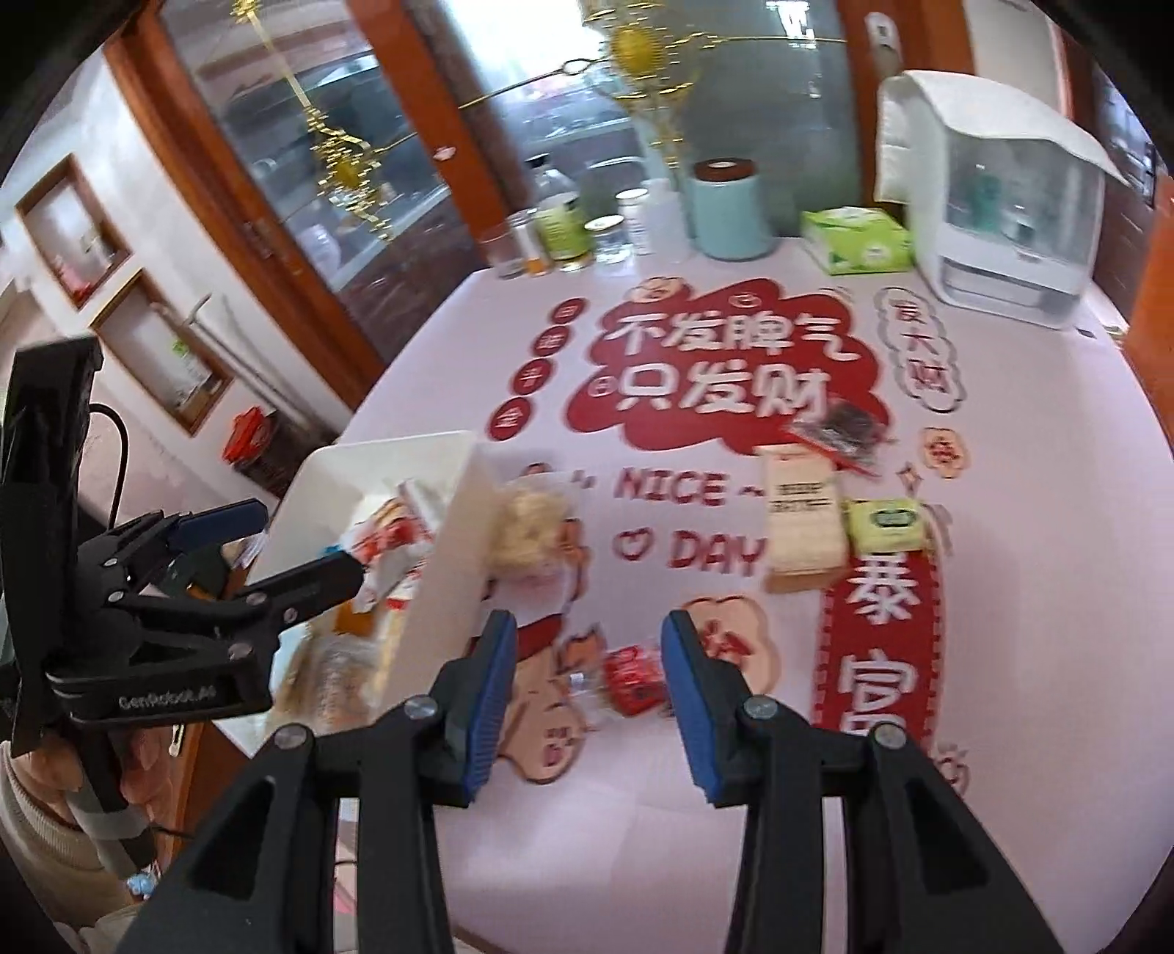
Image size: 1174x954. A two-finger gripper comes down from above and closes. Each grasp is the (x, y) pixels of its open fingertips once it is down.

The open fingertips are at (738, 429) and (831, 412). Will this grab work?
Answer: No

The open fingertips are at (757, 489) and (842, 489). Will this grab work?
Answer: Yes

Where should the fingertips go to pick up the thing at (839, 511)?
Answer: [[745, 462], [849, 486]]

